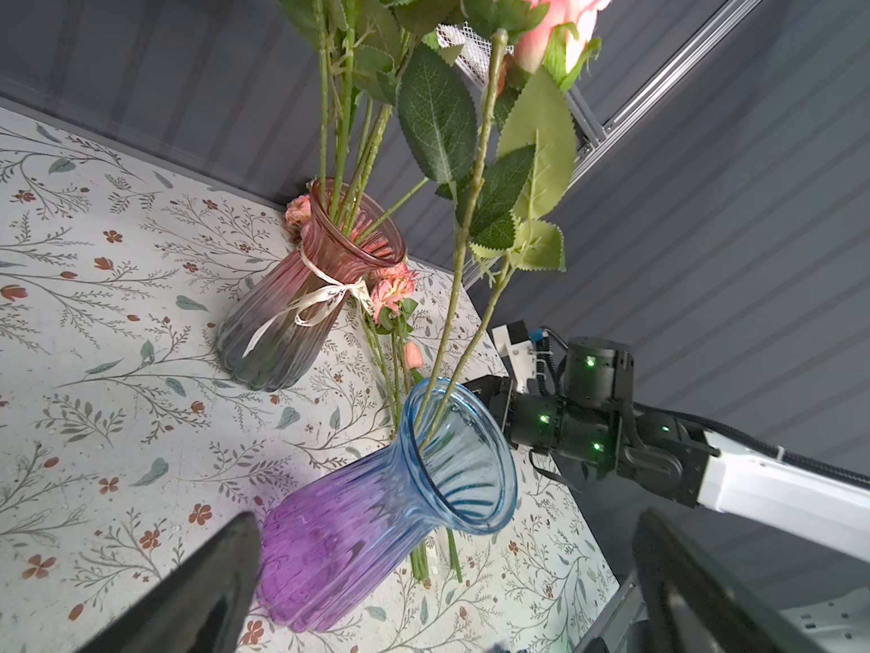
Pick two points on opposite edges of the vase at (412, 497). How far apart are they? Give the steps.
Real size ≈ 22.7 cm
Edges: (271, 618), (498, 424)
Size in the image = √((498 − 271)² + (618 − 424)²) = 299 px
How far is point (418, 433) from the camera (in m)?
0.267
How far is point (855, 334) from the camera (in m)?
0.583
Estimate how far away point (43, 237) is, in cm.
35.8
